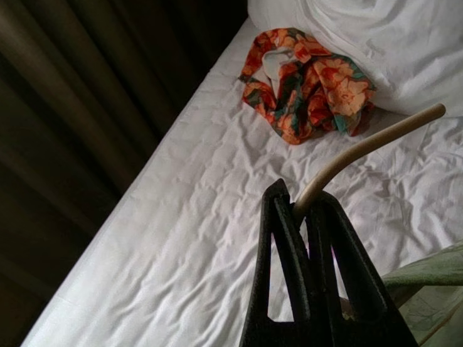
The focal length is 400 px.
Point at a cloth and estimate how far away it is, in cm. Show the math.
Pixel: (308, 91)
Opposite edges: (279, 133), (327, 50)
Size in the image = √((327 − 279)² + (133 − 50)²) = 96 px
Real size ≈ 22.9 cm
Depth = focal length × real size ÷ size in the image = 400 × 22.9 ÷ 96 = 95.4 cm
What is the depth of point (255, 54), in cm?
112.7
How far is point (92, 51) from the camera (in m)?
1.51
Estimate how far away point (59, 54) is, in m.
1.46
